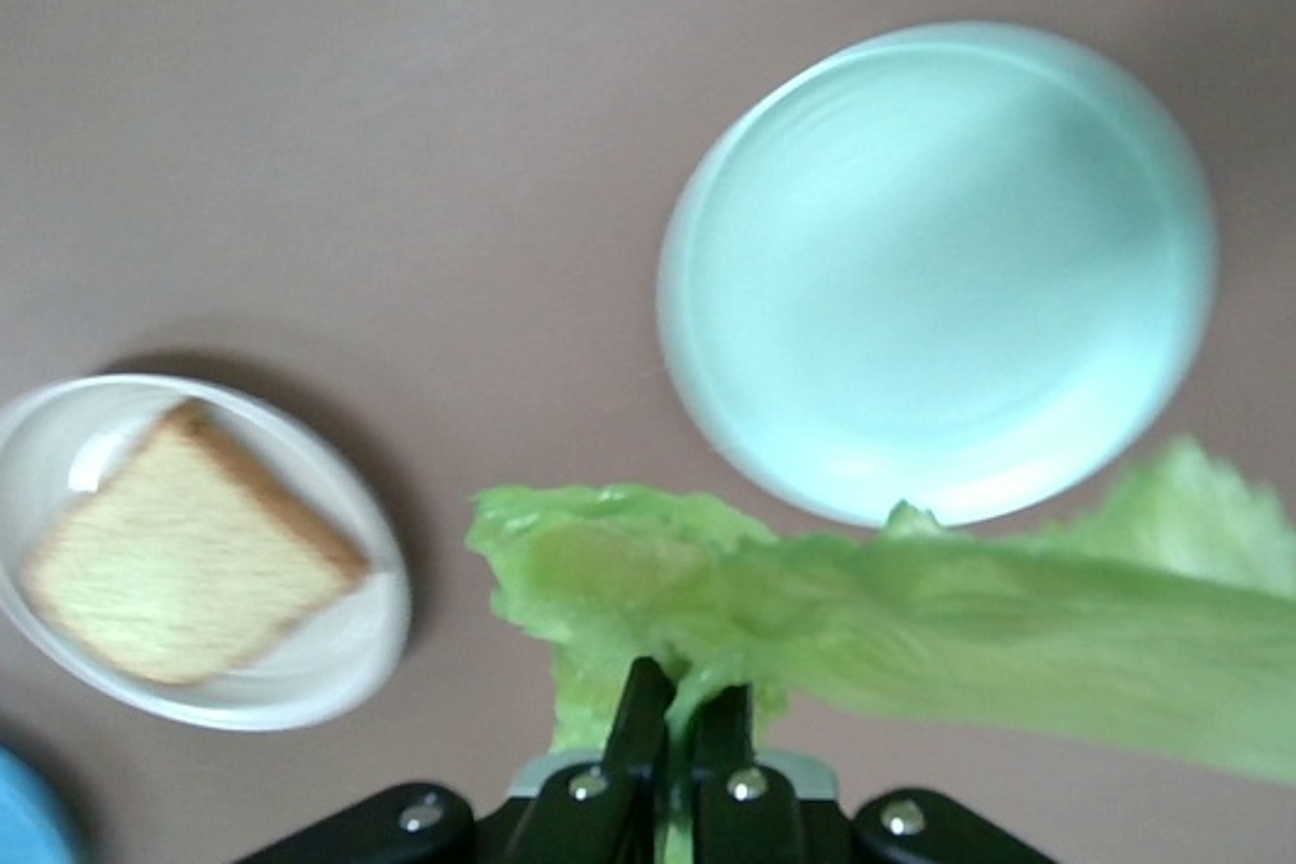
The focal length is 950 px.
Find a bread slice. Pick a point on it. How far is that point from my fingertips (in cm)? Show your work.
Where the fingertips would meet: pixel (695, 715), depth ≈ 16.4 cm
Bread slice: pixel (191, 562), depth ≈ 43.4 cm
Ahead = object depth − fingertip depth = 43.4 − 16.4 = 27.0 cm
Right of the fingertips ≈ -25.2 cm
Down from the fingertips ≈ 2.9 cm
Straight-line distance = √(ahead² + right² + down²) = √(27.0² + (-25.2)² + 2.9²) = 37.0 cm
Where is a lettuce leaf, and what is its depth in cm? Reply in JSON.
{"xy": [1172, 623], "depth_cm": 13.6}
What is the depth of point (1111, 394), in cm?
38.1
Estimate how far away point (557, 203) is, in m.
0.38
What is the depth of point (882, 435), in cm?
40.3
